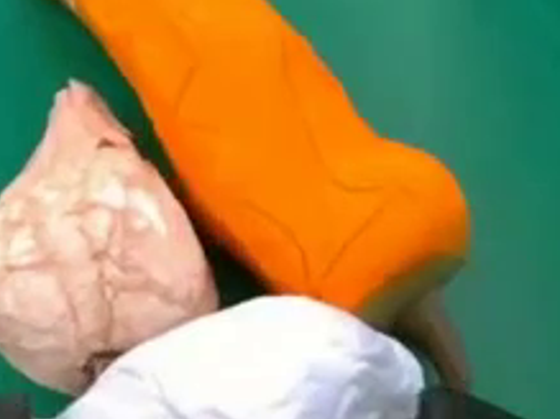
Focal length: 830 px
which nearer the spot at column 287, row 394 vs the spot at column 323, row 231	spot at column 287, row 394
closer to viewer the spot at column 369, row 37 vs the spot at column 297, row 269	spot at column 297, row 269
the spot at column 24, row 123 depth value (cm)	18.1
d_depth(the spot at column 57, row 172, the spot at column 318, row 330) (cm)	3.5
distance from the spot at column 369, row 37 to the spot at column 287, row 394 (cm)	11.3
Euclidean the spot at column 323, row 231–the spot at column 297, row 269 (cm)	0.7
